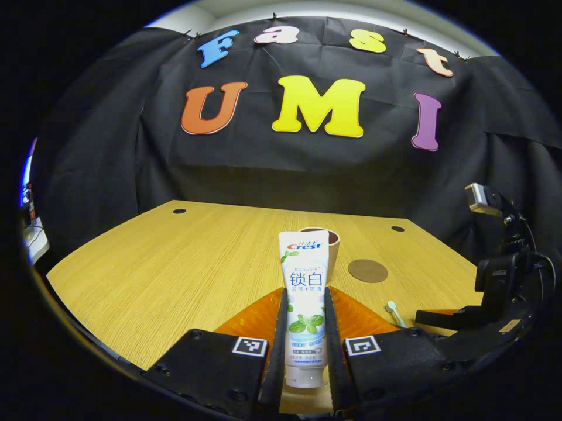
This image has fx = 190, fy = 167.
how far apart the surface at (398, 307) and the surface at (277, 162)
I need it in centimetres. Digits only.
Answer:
64.7
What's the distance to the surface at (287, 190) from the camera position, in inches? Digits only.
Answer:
28.8
